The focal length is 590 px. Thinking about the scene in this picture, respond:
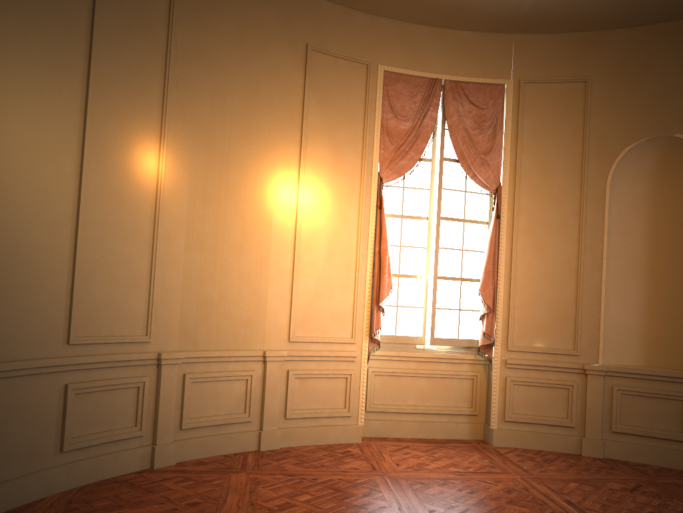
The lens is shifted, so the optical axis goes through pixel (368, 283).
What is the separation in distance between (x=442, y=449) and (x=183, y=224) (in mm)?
3181

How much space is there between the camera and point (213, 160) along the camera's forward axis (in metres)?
4.99

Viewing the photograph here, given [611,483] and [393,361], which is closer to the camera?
[611,483]

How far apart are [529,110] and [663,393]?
10.1ft

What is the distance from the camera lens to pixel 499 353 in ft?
19.8

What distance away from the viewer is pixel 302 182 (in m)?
5.56

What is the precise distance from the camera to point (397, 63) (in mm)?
6021

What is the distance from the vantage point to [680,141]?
5.71 meters

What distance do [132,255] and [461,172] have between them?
3.46m

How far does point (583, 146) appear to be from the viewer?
19.7 feet

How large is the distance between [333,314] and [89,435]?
2394 millimetres

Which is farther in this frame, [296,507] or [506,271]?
[506,271]

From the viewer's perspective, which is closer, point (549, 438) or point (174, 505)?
point (174, 505)

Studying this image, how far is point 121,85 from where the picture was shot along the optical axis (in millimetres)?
4266

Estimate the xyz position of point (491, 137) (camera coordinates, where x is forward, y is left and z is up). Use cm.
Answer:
(614, -127, 152)

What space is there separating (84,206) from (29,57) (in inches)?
37.4

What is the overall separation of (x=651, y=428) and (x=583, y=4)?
13.2 ft

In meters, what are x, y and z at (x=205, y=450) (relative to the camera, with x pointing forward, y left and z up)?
(4.93, 1.36, -1.39)

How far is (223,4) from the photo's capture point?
504cm

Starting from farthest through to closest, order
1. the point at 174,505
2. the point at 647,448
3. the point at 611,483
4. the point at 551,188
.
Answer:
1. the point at 551,188
2. the point at 647,448
3. the point at 611,483
4. the point at 174,505

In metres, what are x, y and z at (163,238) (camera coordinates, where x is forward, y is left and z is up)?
(4.63, 1.61, 0.35)

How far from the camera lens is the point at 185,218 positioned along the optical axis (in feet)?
15.7

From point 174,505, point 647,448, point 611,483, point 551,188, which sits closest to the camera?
point 174,505
